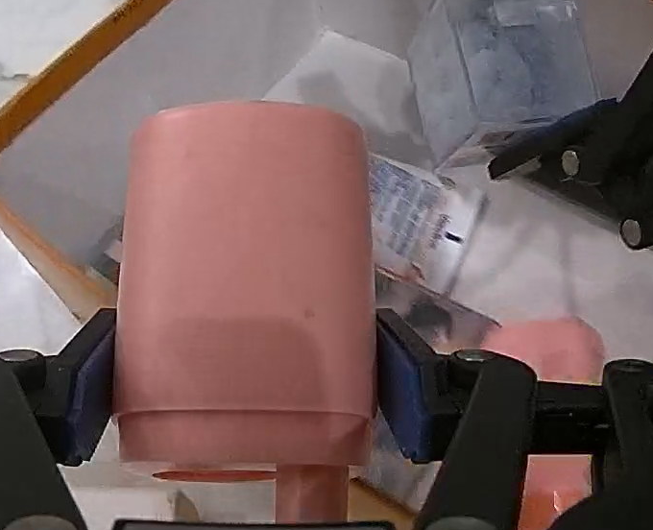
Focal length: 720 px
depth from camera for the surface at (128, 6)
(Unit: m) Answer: 0.254 meters from the camera.
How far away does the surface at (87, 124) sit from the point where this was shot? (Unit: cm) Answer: The surface at (87, 124) sits about 26.8 centimeters away.
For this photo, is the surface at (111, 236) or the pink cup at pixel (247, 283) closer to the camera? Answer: Should be the pink cup at pixel (247, 283).
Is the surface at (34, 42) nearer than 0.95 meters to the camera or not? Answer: yes
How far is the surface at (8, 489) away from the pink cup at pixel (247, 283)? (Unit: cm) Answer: roughly 6.1 centimeters
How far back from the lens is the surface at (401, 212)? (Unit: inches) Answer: I'd estimate 13.0 inches.
